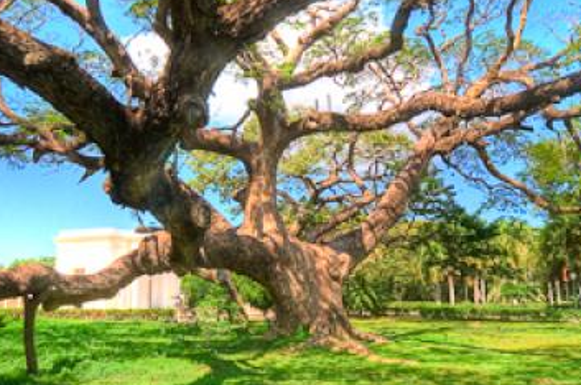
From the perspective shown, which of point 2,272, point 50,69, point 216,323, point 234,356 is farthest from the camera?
point 216,323

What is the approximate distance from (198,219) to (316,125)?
179 inches

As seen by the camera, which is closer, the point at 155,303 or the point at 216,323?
the point at 216,323

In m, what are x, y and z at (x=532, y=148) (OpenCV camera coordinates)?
(6.89, -1.25, 15.07)

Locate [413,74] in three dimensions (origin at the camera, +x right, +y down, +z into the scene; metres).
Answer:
(3.36, -3.21, 14.37)

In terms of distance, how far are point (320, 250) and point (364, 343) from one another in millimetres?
2432

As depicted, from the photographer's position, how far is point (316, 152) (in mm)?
20882

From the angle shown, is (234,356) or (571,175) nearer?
(234,356)

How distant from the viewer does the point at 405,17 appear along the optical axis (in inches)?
334

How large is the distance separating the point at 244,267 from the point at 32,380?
4.50 m

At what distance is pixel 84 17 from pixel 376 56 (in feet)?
15.4

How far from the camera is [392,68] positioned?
46.1ft

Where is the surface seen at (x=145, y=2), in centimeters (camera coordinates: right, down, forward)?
(-256, -336, 930)

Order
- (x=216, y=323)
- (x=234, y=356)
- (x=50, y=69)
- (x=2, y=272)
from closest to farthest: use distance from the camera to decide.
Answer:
1. (x=50, y=69)
2. (x=2, y=272)
3. (x=234, y=356)
4. (x=216, y=323)

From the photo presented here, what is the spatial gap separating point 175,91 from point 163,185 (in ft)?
7.41

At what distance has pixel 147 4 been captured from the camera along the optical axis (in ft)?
30.4

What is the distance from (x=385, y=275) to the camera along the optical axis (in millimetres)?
34706

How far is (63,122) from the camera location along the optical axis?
41.0 ft

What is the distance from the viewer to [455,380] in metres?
8.03

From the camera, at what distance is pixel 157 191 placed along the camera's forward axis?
6.42 m

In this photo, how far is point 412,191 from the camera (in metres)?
13.3

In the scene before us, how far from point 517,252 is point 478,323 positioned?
28.4m
